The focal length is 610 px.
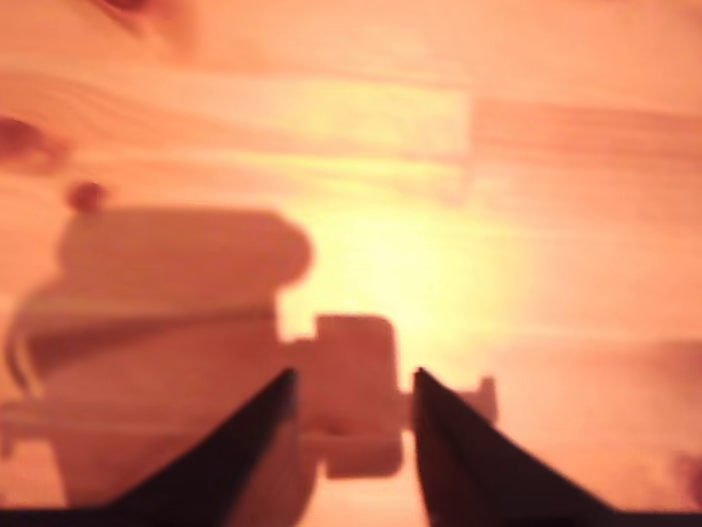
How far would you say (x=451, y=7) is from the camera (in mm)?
253

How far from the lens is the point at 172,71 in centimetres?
24.2

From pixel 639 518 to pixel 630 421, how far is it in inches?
8.46

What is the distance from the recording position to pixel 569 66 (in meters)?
0.256

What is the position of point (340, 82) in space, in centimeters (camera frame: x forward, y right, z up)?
(24.7, -0.4, 7.4)

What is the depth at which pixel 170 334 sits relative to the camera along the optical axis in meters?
0.235

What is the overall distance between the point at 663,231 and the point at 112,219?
223mm

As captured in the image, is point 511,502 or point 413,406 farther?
point 413,406

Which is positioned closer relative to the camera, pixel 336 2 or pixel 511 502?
pixel 511 502

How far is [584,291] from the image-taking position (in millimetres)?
250

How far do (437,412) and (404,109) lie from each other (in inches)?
6.44

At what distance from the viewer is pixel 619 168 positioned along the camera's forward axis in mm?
254

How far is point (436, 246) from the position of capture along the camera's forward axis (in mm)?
246

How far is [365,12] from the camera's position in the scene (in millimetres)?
250

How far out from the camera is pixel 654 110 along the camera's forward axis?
0.845 feet

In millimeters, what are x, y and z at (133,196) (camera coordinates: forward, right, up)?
(237, -85, 26)

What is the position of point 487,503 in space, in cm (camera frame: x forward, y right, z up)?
(8.2, 1.8, -3.2)

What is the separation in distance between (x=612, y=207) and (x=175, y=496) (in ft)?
0.732

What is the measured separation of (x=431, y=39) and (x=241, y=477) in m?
0.211

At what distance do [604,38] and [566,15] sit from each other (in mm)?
19

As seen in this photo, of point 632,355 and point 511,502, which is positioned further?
point 632,355
